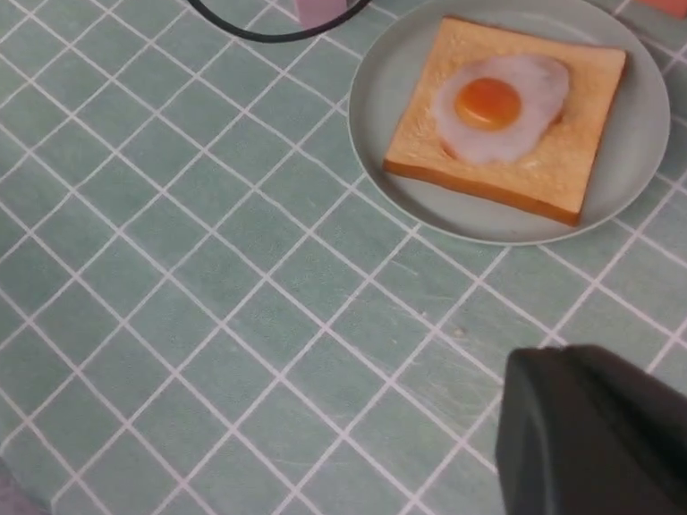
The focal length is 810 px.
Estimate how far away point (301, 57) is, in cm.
56.8
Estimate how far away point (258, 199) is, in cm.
52.4
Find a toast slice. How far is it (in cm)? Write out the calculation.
Pixel: (538, 184)
Opposite edges: (416, 85), (600, 138)
Size in the image = sqrt((600 - 416)^2 + (138 - 85)^2) = 191 px
Real size ≈ 11.3 cm
Depth = focal length * real size / size in the image = 810 * 11.3 / 191 = 47.9 cm
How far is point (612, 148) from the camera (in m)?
0.487
